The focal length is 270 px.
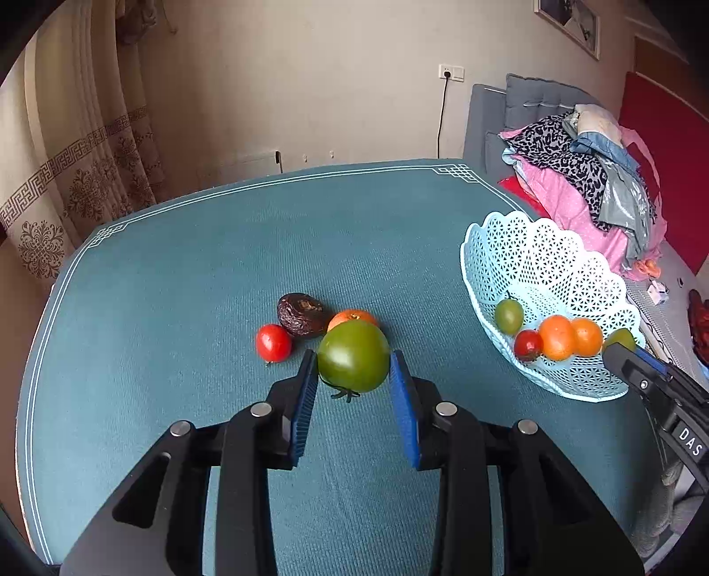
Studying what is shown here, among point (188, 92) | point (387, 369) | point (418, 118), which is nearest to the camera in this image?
point (387, 369)

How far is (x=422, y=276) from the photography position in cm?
27.1

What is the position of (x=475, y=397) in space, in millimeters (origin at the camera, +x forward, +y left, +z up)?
(187, -98, -83)

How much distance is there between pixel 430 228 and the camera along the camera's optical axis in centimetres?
32.5

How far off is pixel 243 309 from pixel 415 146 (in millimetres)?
1515

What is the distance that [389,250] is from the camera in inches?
11.66

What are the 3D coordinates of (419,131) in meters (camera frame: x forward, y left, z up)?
(1.327, -0.389, 0.911)

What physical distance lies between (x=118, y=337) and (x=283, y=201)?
27.8 centimetres

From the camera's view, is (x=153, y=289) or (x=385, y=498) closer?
(x=385, y=498)

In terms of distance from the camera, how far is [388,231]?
318 millimetres

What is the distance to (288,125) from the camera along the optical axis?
1.123 m

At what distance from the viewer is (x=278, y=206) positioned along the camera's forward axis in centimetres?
35.3

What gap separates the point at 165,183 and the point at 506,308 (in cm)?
144.6

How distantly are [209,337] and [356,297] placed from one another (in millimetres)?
139

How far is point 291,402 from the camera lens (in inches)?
3.15

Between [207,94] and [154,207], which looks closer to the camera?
[154,207]

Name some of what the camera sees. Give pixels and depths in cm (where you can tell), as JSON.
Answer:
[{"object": "red cherry tomato", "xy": [274, 341], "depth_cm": 19.2}, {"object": "basket", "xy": [543, 294], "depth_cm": 24.9}, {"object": "mandarin", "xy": [352, 316]}, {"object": "teal tablecloth", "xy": [186, 284], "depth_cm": 25.4}, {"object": "dark wrinkled fruit", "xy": [300, 314], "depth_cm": 20.6}]

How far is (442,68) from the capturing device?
1053mm
